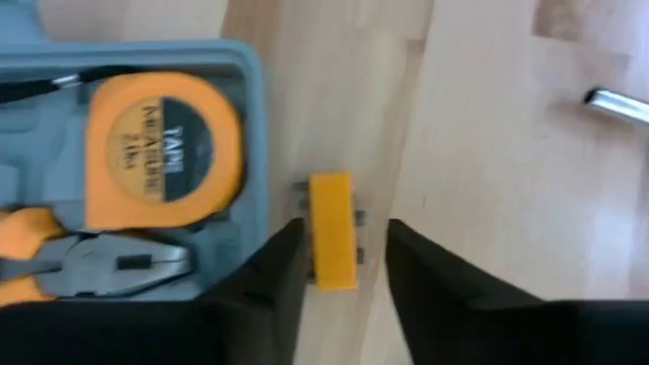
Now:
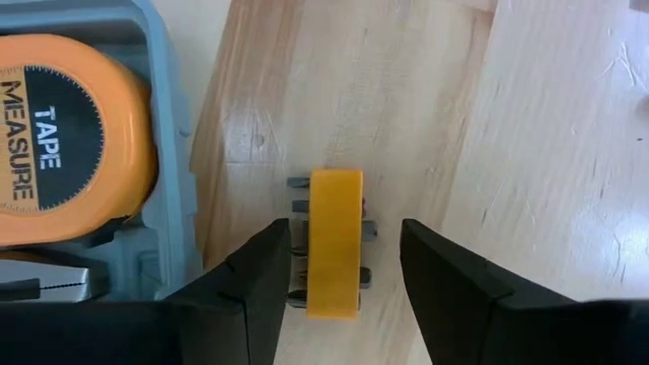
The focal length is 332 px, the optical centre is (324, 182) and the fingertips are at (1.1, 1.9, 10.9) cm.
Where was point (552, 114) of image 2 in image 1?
[475, 119]
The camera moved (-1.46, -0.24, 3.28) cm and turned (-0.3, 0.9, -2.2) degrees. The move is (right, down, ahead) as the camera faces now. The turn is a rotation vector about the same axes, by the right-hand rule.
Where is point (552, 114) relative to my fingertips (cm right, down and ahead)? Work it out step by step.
In image 1: (475, 119)
Lens distortion: small
Corrected for the turn = (475, 119) rotated by (0.3, -0.9, 2.2) degrees = (471, 123)
Parallax in x = 471 - 552 = -81 px
Pixels from centre = 471 - 324 = 147 px
Depth = (focal length * move right - pixels from centre * move ahead) / parallax = (332 * (-1.46) - 147 * 3.28) / (-81) = (-484.72 - 482.16) / (-81) = -966.88 / (-81) = 11.9 cm
Right of the camera = (x - centre x) * depth / focal length = (552 - 324) * 11.9 / 332 = 8.2 cm
Down from the camera = (y - centre y) * depth / focal length = (114 - 182) * 11.9 / 332 = -2.4 cm
From the fingertips = (right, down, depth) - fingertips = (8.2, -2.4, 11.9) - (1.1, 1.9, 10.9) = (7.1, -4.3, 1.0) cm
Would the fingertips close on that exact spot? no
